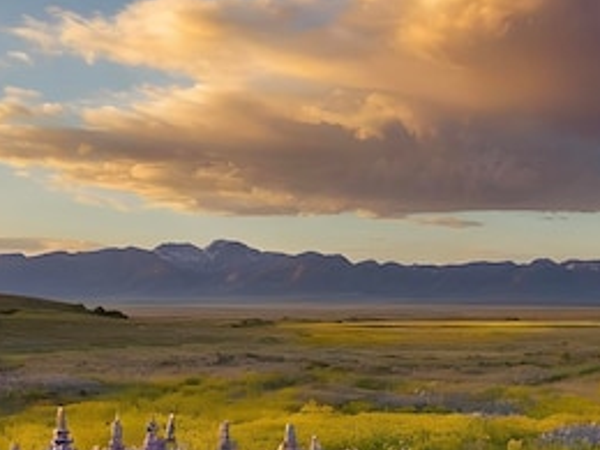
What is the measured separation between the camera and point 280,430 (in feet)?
49.0

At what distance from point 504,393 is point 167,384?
10.4 m

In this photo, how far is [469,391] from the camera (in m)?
25.5

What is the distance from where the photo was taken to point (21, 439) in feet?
44.0

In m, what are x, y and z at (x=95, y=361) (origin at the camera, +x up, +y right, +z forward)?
(-6.21, -9.10, 40.13)

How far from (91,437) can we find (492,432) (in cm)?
667

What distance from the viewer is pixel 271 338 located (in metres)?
75.3

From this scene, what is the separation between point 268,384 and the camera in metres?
27.8

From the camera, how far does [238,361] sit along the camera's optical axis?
132 feet

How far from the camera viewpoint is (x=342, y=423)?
50.9ft

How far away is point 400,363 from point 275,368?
8971 millimetres

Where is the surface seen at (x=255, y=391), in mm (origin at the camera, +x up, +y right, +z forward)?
(-4916, -1290, 25715)

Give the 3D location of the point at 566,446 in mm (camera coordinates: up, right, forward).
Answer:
(-3089, 3710, 11759)

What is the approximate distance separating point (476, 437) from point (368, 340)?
2377 inches

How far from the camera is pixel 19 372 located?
106 ft

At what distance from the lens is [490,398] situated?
23542 millimetres

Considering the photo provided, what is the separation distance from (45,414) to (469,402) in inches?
392
